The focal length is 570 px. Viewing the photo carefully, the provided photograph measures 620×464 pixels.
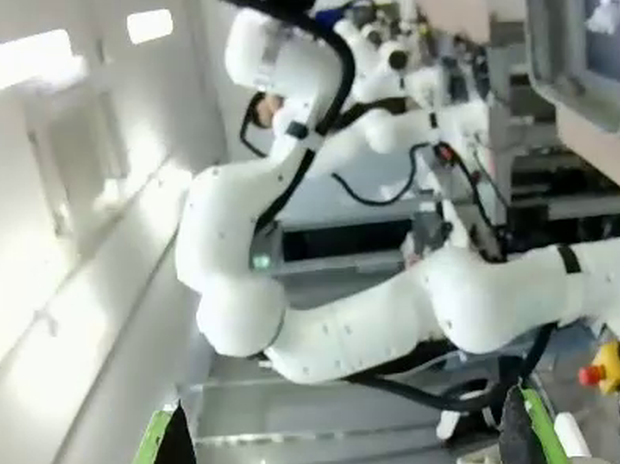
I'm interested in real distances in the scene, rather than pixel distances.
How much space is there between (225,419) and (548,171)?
9.103 ft

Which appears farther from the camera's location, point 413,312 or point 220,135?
point 220,135

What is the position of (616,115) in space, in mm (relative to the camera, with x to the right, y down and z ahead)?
(356, -140, 602)

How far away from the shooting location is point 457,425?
3.151 metres

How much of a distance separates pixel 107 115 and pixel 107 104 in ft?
0.218

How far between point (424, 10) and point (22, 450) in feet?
8.148

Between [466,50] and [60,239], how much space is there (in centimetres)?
196.5

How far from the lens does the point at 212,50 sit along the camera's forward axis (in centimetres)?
557.7

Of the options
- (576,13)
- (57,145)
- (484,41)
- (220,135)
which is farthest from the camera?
(220,135)

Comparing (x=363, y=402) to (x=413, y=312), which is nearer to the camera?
(x=413, y=312)

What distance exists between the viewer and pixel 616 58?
2.040ft

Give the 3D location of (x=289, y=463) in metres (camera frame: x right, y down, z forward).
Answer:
(-0.131, 1.459, 3.454)

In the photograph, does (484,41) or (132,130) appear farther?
(132,130)

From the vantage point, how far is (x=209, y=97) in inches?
213.61

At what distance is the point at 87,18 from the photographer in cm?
305.3

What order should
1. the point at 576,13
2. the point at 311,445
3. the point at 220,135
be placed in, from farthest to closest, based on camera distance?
the point at 220,135, the point at 311,445, the point at 576,13

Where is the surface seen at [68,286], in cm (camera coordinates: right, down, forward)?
(-114.9, 24.9, 257.9)

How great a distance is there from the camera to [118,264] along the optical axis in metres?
3.165

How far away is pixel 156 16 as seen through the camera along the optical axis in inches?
166.90

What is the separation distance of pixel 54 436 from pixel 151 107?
2494 mm

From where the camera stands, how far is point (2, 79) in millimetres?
2202

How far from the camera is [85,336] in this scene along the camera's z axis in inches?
105.12

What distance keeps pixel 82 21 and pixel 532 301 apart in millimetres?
3056
